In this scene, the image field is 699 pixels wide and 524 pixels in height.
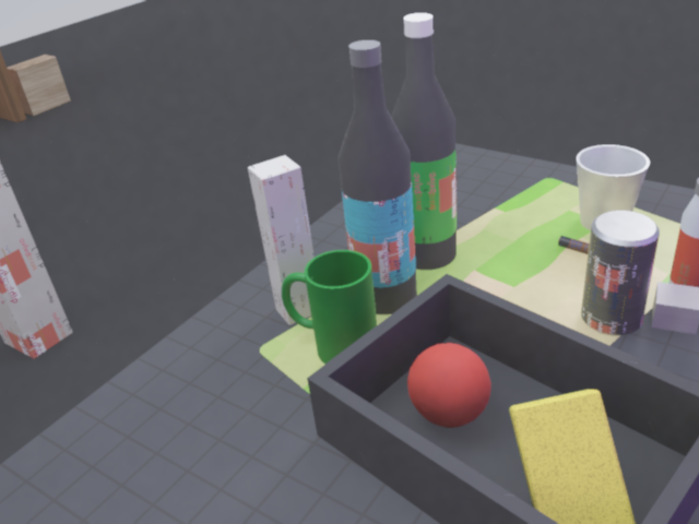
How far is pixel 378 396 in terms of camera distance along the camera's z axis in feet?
2.213

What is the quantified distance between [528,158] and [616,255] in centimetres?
45.2

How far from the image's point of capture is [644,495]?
55.0 centimetres

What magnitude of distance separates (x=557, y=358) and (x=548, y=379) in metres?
0.032

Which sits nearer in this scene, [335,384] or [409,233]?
[335,384]

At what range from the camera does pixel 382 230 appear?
72.1 cm

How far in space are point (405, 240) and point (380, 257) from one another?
0.033 m

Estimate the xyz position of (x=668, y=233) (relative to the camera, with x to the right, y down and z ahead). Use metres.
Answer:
(0.419, -0.038, 0.867)

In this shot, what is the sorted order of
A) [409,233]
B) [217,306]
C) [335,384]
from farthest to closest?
[217,306] > [409,233] > [335,384]

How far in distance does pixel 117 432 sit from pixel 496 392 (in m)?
0.374

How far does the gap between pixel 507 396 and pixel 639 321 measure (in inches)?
6.98

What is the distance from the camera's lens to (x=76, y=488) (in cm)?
62.5

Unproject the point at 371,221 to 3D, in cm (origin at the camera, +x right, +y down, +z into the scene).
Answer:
(2.4, -4.3, 71.5)

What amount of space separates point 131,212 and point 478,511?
7.489 feet

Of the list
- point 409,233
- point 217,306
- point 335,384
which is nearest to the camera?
point 335,384

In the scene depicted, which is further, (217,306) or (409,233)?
(217,306)

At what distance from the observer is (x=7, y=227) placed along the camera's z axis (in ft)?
5.715

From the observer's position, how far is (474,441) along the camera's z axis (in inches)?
24.22

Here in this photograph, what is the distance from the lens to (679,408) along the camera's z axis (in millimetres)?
557

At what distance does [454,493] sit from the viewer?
51.4cm

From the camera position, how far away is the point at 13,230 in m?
1.758

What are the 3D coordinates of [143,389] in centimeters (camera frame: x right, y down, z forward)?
(-21.6, 13.4, 72.4)
